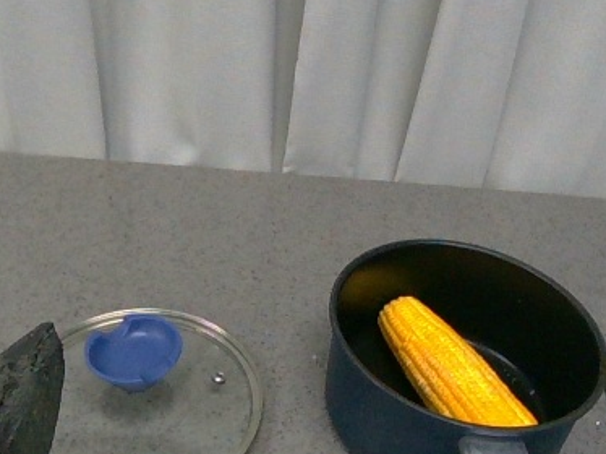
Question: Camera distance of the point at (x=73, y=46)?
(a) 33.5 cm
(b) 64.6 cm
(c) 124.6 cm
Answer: b

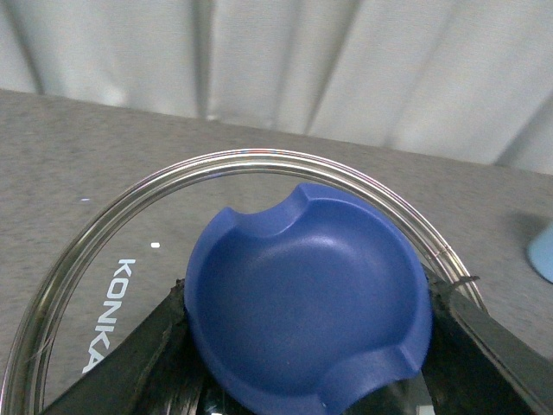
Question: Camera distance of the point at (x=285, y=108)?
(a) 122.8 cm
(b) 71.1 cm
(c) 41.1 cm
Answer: c

